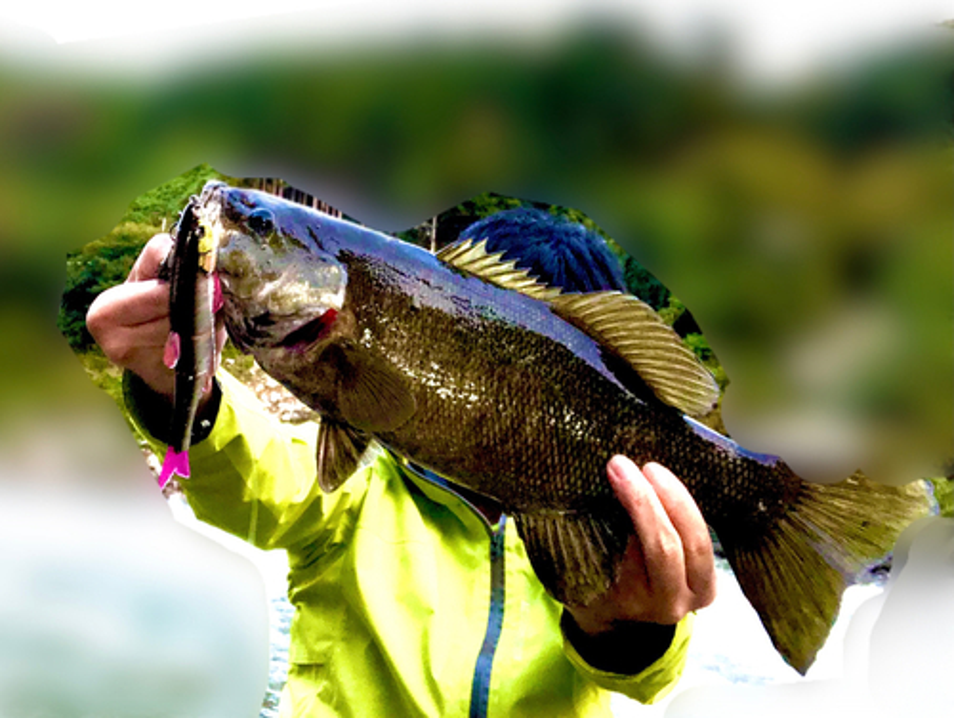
Measured from the camera, the blue cap seen at (550, 249) is 108.9 cm away.
